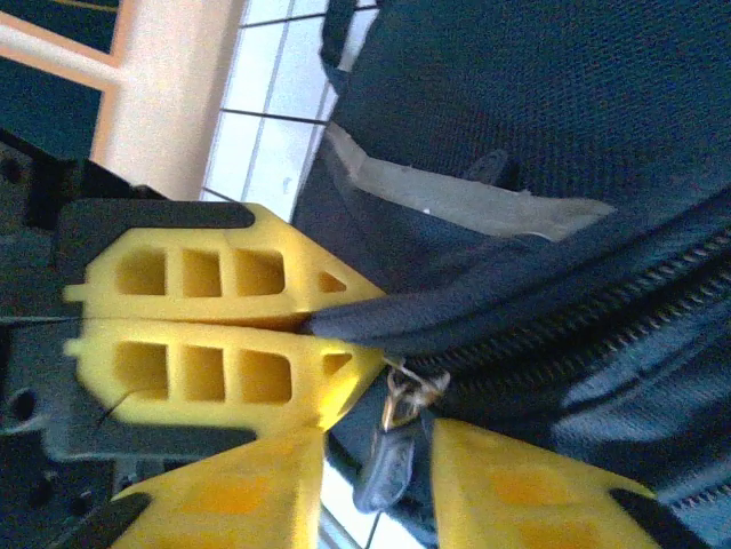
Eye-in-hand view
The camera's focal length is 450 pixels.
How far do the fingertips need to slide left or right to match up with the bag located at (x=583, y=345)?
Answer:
0.033 metres to the right
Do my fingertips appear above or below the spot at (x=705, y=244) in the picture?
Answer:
below
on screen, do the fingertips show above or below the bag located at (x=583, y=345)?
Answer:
below
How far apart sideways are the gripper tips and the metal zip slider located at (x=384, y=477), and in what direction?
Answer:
0.002 metres to the right
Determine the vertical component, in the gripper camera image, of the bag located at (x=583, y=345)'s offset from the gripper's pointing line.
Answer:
0.030 metres up
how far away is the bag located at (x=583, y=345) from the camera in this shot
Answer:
around 0.073 metres
